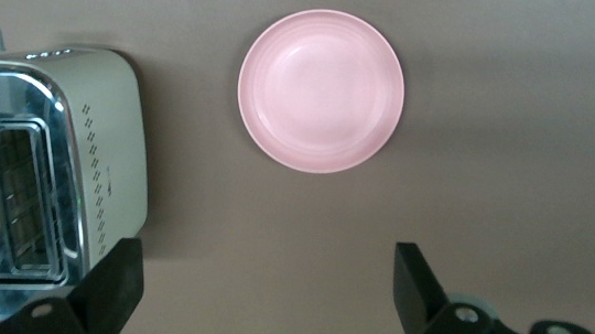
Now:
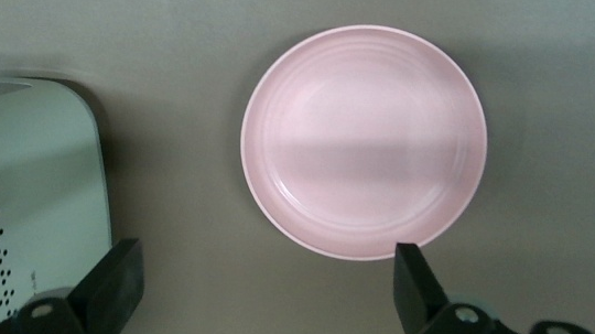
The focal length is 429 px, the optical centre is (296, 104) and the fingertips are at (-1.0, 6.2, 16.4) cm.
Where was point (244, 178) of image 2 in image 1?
[241, 117]
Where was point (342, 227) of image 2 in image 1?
[308, 151]
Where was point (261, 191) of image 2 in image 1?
[253, 126]
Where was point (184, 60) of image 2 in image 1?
[197, 34]
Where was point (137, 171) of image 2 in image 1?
[165, 114]
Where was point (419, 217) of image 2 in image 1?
[360, 144]
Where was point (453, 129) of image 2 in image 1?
[382, 83]
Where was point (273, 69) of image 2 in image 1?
[259, 40]
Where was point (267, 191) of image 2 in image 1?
[256, 126]
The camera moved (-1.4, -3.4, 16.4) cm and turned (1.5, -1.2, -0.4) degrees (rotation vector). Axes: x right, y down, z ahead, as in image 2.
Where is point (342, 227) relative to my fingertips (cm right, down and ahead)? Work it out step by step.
Match in image 1: (308, 151)
Lens distortion: small
Without the rotation = (308, 151) rotated by (-1.5, 1.2, 0.4) degrees = (317, 163)
Shift in y = 163 − 227 = -64 px
Pixels from centre = 163 − 104 = 59 px
Depth = (focal length × move down − pixels from centre × move ahead) / shift = (429 × (-3.4) − 59 × 16.4) / (-64) = (-1458.6 − 967.6) / (-64) = -2426.2 / (-64) = 37.9 cm
Right of the camera = (x − centre x) × depth / focal length = (342 − 296) × 37.9 / 429 = 4.1 cm
Down from the camera = (y − centre y) × depth / focal length = (227 − 104) × 37.9 / 429 = 10.9 cm
Offset = (right, down, depth) − fingertips = (4.1, 10.9, 37.9) − (-1.0, 6.2, 16.4) = (5.1, 4.7, 21.5) cm
Would closing now pinch that exact spot? no
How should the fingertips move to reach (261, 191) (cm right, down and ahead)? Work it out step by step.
Match in image 1: (253, 126)
Lens distortion: small
Without the rotation = (253, 126) rotated by (-1.5, 1.2, 0.4) degrees = (262, 137)
Shift in y = 137 − 191 = -54 px
Pixels from centre = 137 − 104 = 33 px
Depth = (focal length × move down − pixels from centre × move ahead) / shift = (429 × (-3.4) − 33 × 16.4) / (-54) = (-1458.6 − 541.2) / (-54) = -1999.8 / (-54) = 37.0 cm
Right of the camera = (x − centre x) × depth / focal length = (261 − 296) × 37.0 / 429 = -3.0 cm
Down from the camera = (y − centre y) × depth / focal length = (191 − 104) × 37.0 / 429 = 7.5 cm
Offset = (right, down, depth) − fingertips = (-3.0, 7.5, 37.0) − (-1.0, 6.2, 16.4) = (-2.0, 1.3, 20.6) cm
Would closing now pinch that exact spot? no
